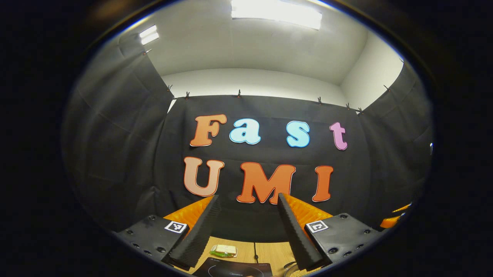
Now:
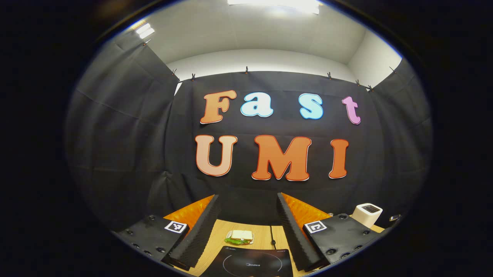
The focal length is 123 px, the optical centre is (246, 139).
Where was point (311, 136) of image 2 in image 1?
[296, 164]
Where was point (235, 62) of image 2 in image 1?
[229, 82]
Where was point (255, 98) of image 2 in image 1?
[245, 125]
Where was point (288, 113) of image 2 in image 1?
[275, 141]
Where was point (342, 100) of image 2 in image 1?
[330, 127]
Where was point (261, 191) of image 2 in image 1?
[245, 212]
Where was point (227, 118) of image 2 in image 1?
[216, 143]
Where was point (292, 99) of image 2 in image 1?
[280, 127]
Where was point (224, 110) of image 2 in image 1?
[213, 134]
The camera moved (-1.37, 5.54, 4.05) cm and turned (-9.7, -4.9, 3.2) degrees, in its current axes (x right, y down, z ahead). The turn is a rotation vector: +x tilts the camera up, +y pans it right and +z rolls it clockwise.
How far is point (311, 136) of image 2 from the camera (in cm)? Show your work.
Match in image 1: (296, 164)
Lens distortion: too large to triangulate
Depth ~ 69.8 cm
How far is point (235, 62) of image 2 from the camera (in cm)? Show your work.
Match in image 1: (229, 82)
Lens distortion: too large to triangulate
Depth ~ 188.5 cm
